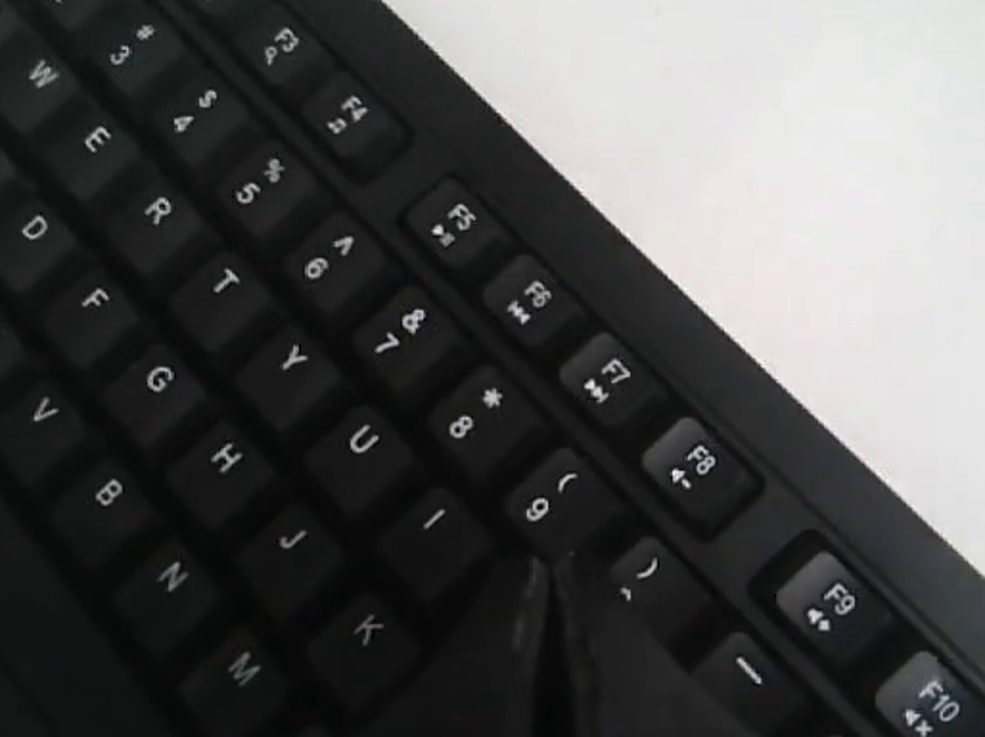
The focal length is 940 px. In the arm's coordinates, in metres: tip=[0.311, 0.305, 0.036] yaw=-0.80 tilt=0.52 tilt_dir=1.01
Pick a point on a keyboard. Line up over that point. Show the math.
Keyboard: pixel (290, 347)
Spot straight below the gripper: (564, 656)
Gap right in the image ≈ -0.046 m
Gap up in the image ≈ 0.049 m
Image right, in the arm's axes = (cos(yaw), sin(yaw)) = (cos(-0.80), sin(-0.80)) = (0.697, -0.717)
Image up, in the arm's axes = (-sin(yaw), cos(yaw)) = (0.717, 0.697)
Move = gap right × image right + gap up × image up = -0.046 × (0.697, -0.717) + 0.049 × (0.717, 0.697) = (0.003, 0.067) m
Goal = tip + move = (0.311, 0.305) + (0.003, 0.067) = (0.314, 0.372) m
Length of the move = √(0.003² + 0.067²) = 0.067 m
Already lined up (within 0.02 m)? 0.067 ≥ 0.02, so no
